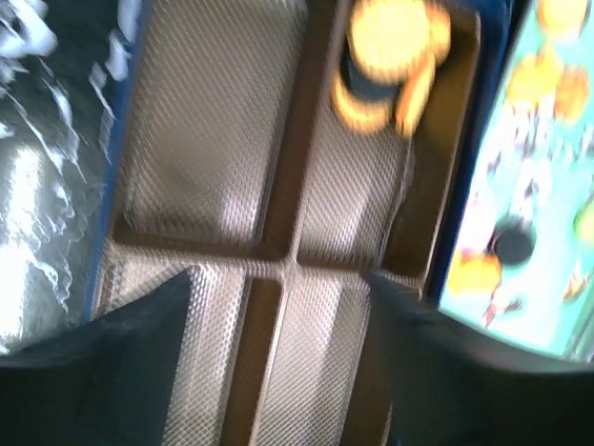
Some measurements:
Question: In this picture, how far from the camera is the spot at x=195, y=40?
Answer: approximately 9.6 inches

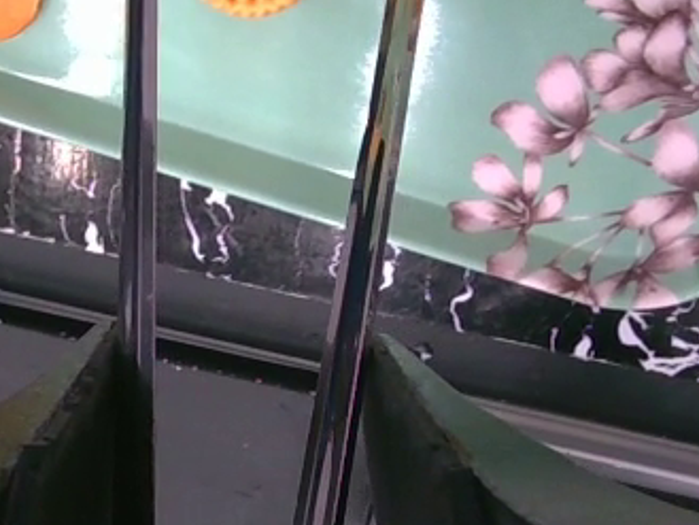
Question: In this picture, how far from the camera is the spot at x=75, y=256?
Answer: approximately 12.8 inches

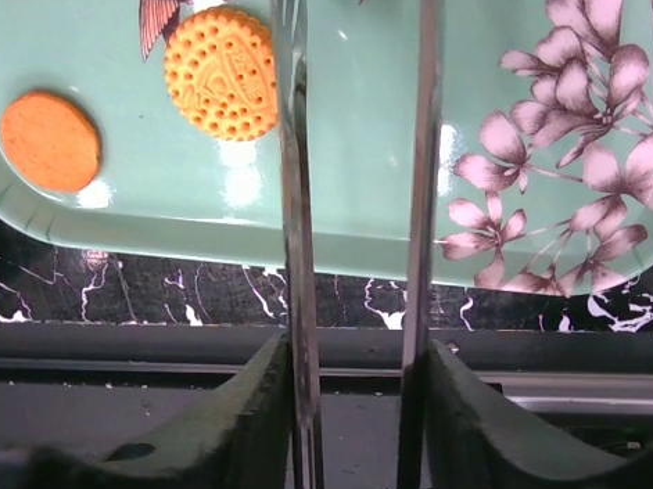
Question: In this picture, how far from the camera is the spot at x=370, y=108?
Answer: approximately 8.6 inches

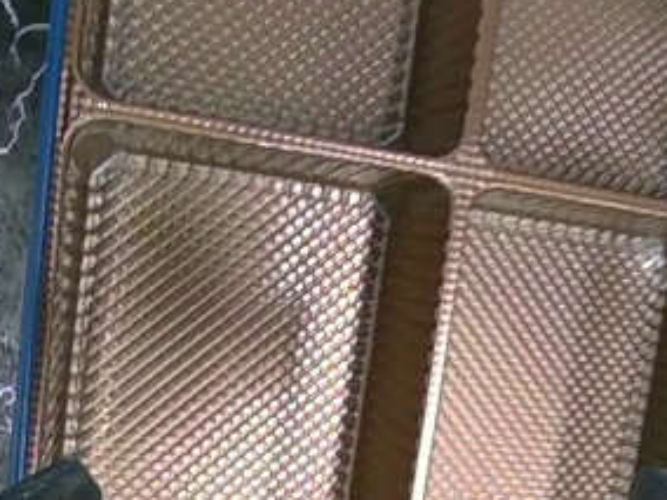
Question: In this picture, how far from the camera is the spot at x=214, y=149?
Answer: approximately 9.8 inches

